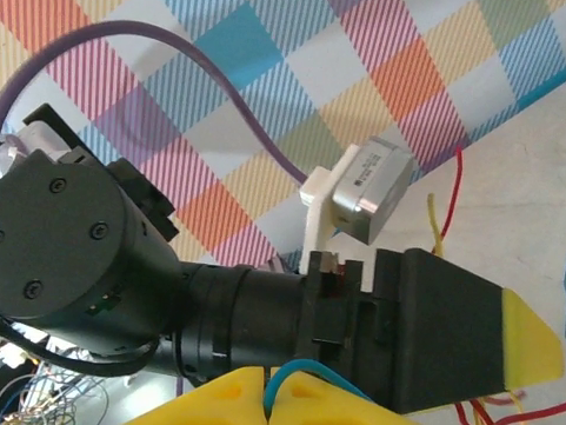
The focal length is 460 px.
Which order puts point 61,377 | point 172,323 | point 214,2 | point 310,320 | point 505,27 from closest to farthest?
point 310,320 < point 172,323 < point 214,2 < point 505,27 < point 61,377

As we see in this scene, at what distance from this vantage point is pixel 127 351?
18.1 centimetres

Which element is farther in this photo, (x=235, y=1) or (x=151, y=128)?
(x=151, y=128)

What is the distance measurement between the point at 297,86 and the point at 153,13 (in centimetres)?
21.0

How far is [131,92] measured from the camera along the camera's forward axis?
0.609 meters

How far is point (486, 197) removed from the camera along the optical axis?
57.8 cm

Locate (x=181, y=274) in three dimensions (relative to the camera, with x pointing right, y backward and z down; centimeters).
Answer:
(-4.3, -19.3, 2.6)

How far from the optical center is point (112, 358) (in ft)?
0.630

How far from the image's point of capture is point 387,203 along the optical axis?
229 millimetres

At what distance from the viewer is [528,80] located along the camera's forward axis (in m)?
0.714

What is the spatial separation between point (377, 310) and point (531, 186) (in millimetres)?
460

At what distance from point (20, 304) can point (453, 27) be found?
2.213ft

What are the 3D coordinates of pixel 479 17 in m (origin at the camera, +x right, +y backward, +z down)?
(0.274, -0.659, -0.273)

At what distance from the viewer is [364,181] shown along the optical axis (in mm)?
226

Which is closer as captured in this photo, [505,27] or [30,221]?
[30,221]

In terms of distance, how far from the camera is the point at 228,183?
68.8 cm

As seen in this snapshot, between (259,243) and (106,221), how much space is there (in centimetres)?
59.7
